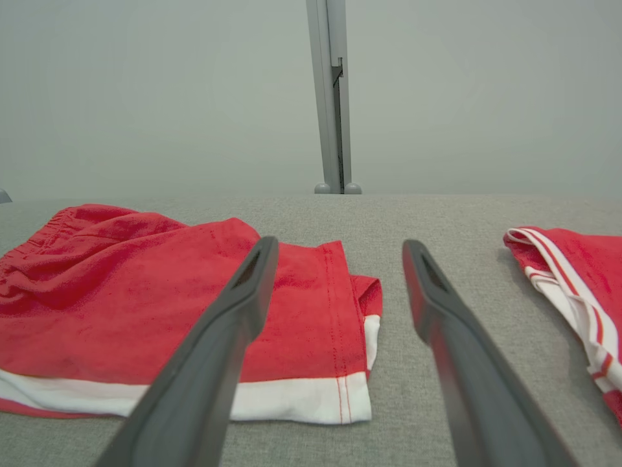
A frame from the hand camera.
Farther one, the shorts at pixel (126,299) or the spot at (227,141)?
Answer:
spot at (227,141)
